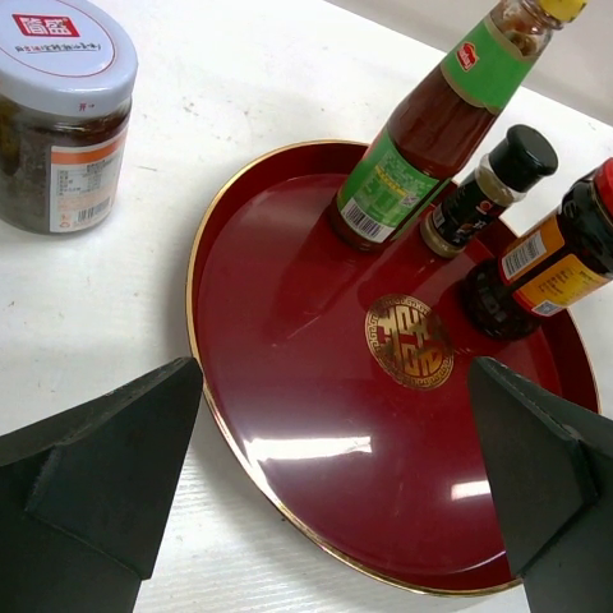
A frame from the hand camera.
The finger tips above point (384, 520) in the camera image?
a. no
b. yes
b
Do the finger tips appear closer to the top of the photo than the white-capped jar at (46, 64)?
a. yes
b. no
b
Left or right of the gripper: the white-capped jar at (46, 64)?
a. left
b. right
a
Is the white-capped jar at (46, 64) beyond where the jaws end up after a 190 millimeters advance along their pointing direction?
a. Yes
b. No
b
